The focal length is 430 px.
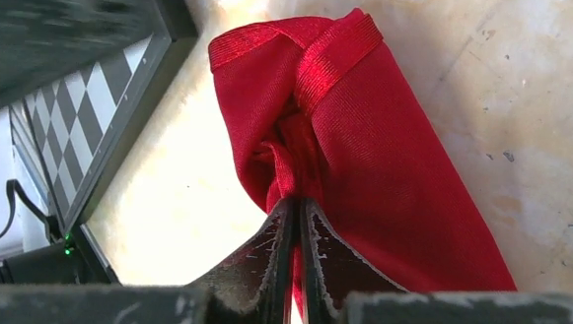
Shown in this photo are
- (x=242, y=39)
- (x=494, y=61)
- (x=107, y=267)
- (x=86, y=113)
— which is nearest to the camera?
(x=494, y=61)

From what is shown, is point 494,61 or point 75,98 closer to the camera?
point 494,61

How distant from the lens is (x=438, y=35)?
0.377 ft

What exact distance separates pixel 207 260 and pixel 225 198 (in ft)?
0.165

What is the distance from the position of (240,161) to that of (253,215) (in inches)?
2.72

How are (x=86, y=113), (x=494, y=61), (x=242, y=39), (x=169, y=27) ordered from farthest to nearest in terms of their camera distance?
(x=86, y=113)
(x=169, y=27)
(x=242, y=39)
(x=494, y=61)

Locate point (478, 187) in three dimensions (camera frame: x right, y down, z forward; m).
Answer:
(0.053, 0.007, 0.115)

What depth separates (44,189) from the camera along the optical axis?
49.3 cm

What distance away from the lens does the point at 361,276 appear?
0.082 meters

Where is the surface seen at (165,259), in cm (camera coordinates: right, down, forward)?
(-8.3, 6.7, 29.9)

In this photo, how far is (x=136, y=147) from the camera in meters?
0.296

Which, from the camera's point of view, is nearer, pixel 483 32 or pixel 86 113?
pixel 483 32

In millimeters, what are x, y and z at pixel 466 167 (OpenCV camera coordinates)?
(51, 2, 117)

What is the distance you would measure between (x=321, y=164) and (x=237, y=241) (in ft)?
0.331

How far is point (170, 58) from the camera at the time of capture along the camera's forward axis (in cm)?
20.3

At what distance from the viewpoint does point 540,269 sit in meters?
0.107

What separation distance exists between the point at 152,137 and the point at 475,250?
21.4 cm

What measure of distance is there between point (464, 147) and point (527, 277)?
1.49 inches

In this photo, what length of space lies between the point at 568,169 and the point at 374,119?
0.049 metres

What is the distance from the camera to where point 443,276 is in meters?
0.116

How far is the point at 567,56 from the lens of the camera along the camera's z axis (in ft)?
0.302

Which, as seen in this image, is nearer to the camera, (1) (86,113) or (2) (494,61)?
(2) (494,61)

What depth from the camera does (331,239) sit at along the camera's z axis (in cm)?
10.4
